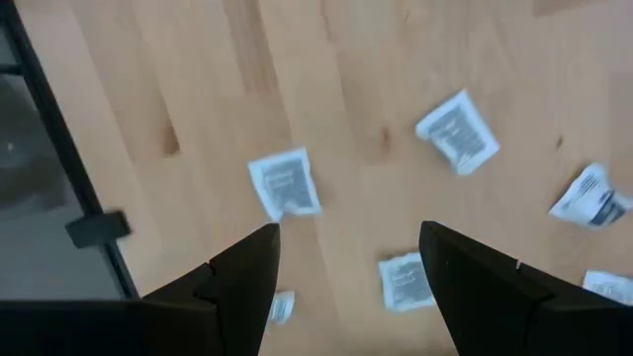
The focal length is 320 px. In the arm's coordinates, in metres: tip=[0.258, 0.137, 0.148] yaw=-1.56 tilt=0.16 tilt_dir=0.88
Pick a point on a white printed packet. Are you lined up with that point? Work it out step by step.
White printed packet: pixel (591, 206)
Spot straight below the gripper: (354, 155)
Error right in the picture ≈ 0.186 m
Error up in the picture ≈ -0.035 m
Picture right, in the arm's axes = (cos(yaw), sin(yaw)) = (cos(-1.56), sin(-1.56)) = (0.011, -1.000)
Picture up, in the arm's axes = (-sin(yaw), cos(yaw)) = (1.000, 0.011)
Move = error right × picture right + error up × picture up = 0.186 × (0.011, -1.000) + (-0.035) × (1.000, 0.011) = (-0.033, -0.186) m
New position = tip + move = (0.258, 0.137) + (-0.033, -0.186) = (0.225, -0.049) m
Distance to move = √((-0.033)² + (-0.186)²) = 0.189 m
Lined up (within 0.02 m)? 0.189 ≥ 0.02, so no
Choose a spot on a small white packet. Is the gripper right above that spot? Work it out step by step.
Small white packet: pixel (453, 127)
Spot straight below the gripper: (354, 155)
Error right in the picture ≈ 0.073 m
Error up in the picture ≈ 0.024 m
Picture right, in the arm's axes = (cos(yaw), sin(yaw)) = (cos(-1.56), sin(-1.56)) = (0.011, -1.000)
Picture up, in the arm's axes = (-sin(yaw), cos(yaw)) = (1.000, 0.011)
Move = error right × picture right + error up × picture up = 0.073 × (0.011, -1.000) + 0.024 × (1.000, 0.011) = (0.025, -0.073) m
New position = tip + move = (0.258, 0.137) + (0.025, -0.073) = (0.283, 0.064) m
Distance to move = √(0.025² + (-0.073)²) = 0.077 m
Lined up (within 0.02 m)? 0.077 ≥ 0.02, so no
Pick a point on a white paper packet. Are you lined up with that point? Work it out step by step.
White paper packet: pixel (282, 306)
Spot straight below the gripper: (354, 155)
Error right in the picture ≈ -0.063 m
Error up in the picture ≈ -0.145 m
Picture right, in the arm's axes = (cos(yaw), sin(yaw)) = (cos(-1.56), sin(-1.56)) = (0.011, -1.000)
Picture up, in the arm's axes = (-sin(yaw), cos(yaw)) = (1.000, 0.011)
Move = error right × picture right + error up × picture up = -0.063 × (0.011, -1.000) + (-0.145) × (1.000, 0.011) = (-0.146, 0.061) m
New position = tip + move = (0.258, 0.137) + (-0.146, 0.061) = (0.112, 0.198) m
Distance to move = √((-0.146)² + 0.061²) = 0.158 m
Lined up (within 0.02 m)? 0.158 ≥ 0.02, so no
